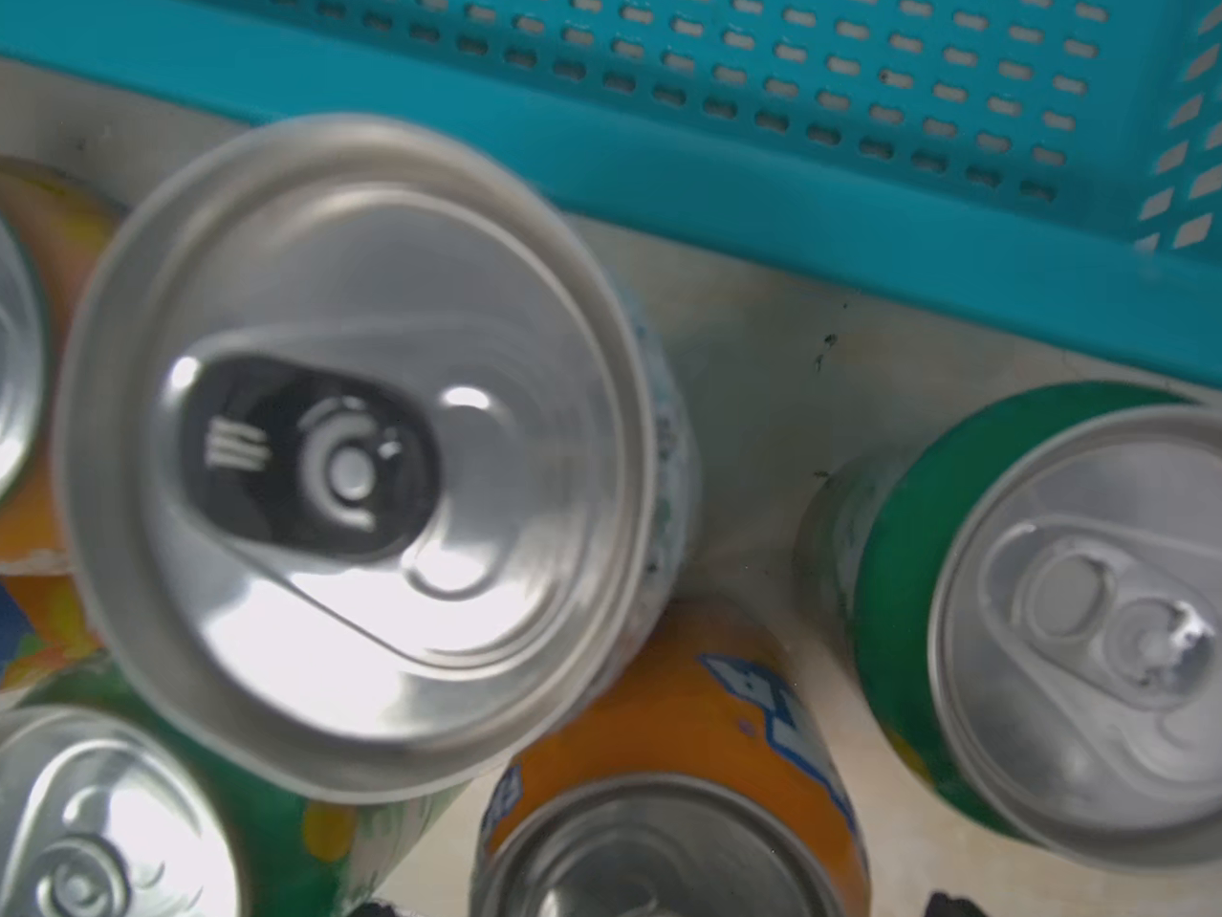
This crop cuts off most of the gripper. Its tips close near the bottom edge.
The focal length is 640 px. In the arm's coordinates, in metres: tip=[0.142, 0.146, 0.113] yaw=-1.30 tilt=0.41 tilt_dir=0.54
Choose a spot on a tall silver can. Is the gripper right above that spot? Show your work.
Tall silver can: pixel (355, 454)
Where the gripper would land: (669, 908)
Error right in the picture ~ -0.025 m
Error up in the picture ~ 0.060 m
Picture right, in the arm's axes = (cos(yaw), sin(yaw)) = (cos(-1.30), sin(-1.30)) = (0.267, -0.964)
Picture up, in the arm's axes = (-sin(yaw), cos(yaw)) = (0.964, 0.267)
Move = error right * picture right + error up * picture up = -0.025 * (0.267, -0.964) + 0.060 * (0.964, 0.267) = (0.051, 0.040) m
New position = tip + move = (0.142, 0.146) + (0.051, 0.040) = (0.193, 0.186) m
Length of the move = sqrt(0.051**2 + 0.040**2) = 0.065 m
Lined up (within 0.02 m)? 0.065 >= 0.02, so no
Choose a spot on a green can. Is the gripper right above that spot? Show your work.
Green can: pixel (1153, 622)
Where the gripper would land: (669, 908)
Error right in the picture ~ 0.061 m
Error up in the picture ~ 0.043 m
Picture right, in the arm's axes = (cos(yaw), sin(yaw)) = (cos(-1.30), sin(-1.30)) = (0.267, -0.964)
Picture up, in the arm's axes = (-sin(yaw), cos(yaw)) = (0.964, 0.267)
Move = error right * picture right + error up * picture up = 0.061 * (0.267, -0.964) + 0.043 * (0.964, 0.267) = (0.058, -0.047) m
New position = tip + move = (0.142, 0.146) + (0.058, -0.047) = (0.200, 0.099) m
Length of the move = sqrt(0.058**2 + (-0.047)**2) = 0.075 m
Lined up (within 0.02 m)? 0.075 >= 0.02, so no
